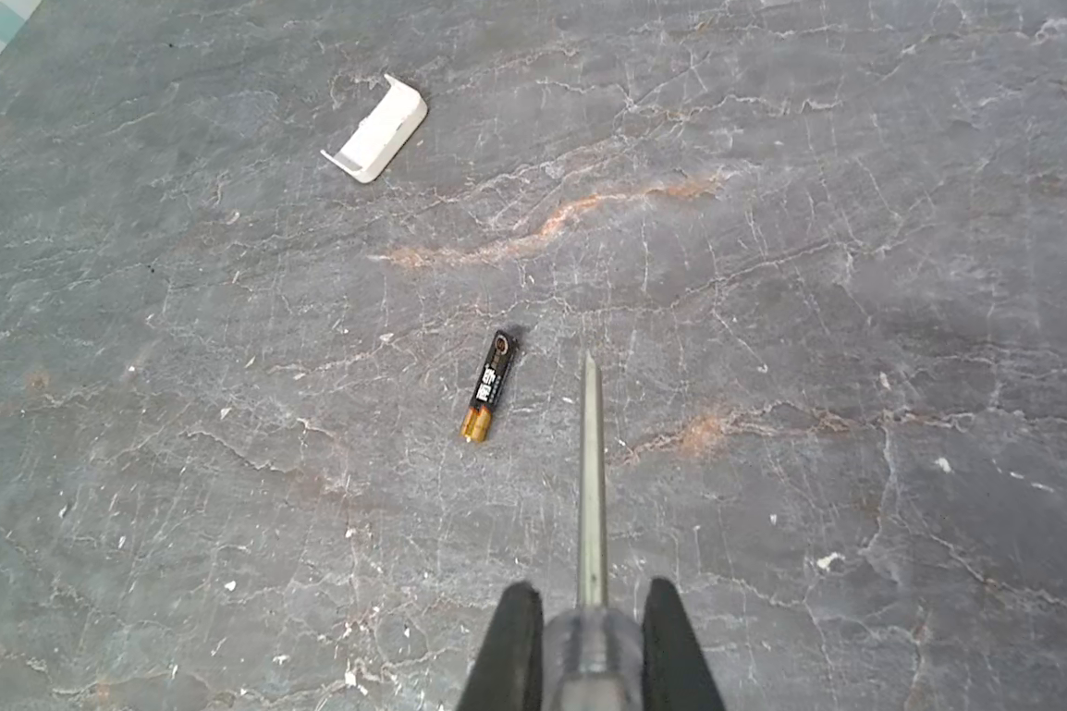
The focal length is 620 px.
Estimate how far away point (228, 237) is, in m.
0.353
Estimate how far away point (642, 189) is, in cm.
28.1
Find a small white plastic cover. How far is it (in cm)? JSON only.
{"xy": [397, 117], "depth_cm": 34.4}
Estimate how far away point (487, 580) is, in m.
0.230
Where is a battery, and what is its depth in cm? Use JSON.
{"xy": [501, 352], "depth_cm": 25.7}
